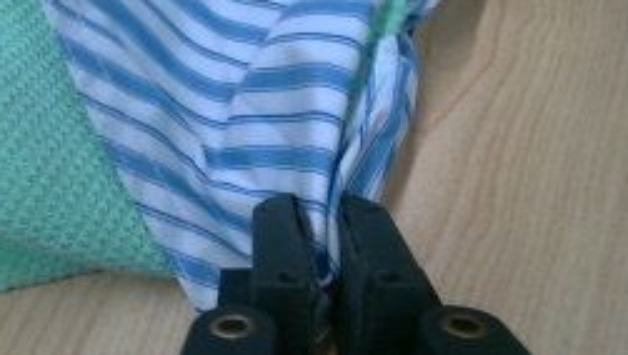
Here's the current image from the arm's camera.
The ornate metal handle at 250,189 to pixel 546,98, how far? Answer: not in this picture
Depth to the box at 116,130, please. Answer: box not found
Point to any cloth, then give the depth in m. Answer: 228,61, 0.120m
Tell me the distance from the viewpoint to pixel 221,93. Answer: approx. 0.115m
